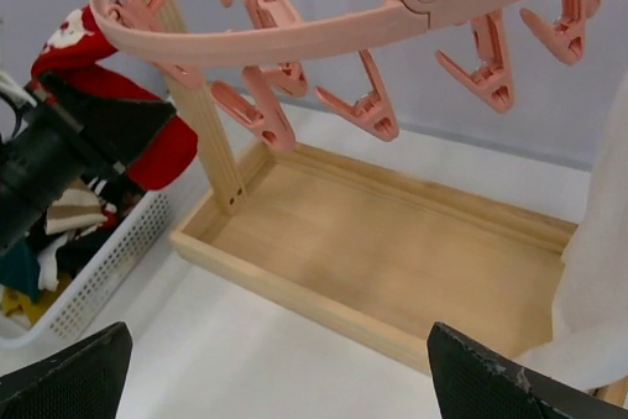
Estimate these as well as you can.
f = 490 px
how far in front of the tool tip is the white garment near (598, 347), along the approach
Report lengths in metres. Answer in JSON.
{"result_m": 0.090}
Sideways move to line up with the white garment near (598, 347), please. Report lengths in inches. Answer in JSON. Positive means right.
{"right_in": 8.7}
